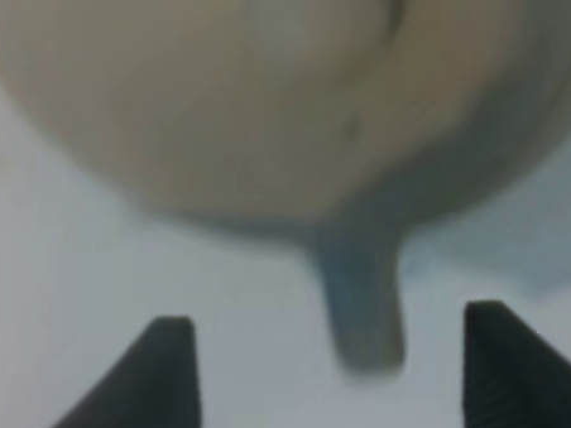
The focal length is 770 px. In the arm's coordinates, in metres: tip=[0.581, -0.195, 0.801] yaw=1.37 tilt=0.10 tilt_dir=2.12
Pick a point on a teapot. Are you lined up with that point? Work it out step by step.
Teapot: at (270, 25)
Where the gripper would land: (284, 220)
Error right in the image ~ -0.003 m
Error up in the image ~ 0.042 m
Image right, in the arm's axes = (cos(yaw), sin(yaw)) = (cos(1.37), sin(1.37)) = (0.199, 0.980)
Image up, in the arm's axes = (-sin(yaw), cos(yaw)) = (-0.980, 0.199)
Move = error right * image right + error up * image up = -0.003 * (0.199, 0.980) + 0.042 * (-0.980, 0.199) = (-0.042, 0.005) m
New position = tip + move = (0.581, -0.195) + (-0.042, 0.005) = (0.539, -0.190) m
Distance to move = sqrt((-0.042)**2 + 0.005**2) = 0.042 m
Lined up (within 0.02 m)? 0.042 >= 0.02, so no
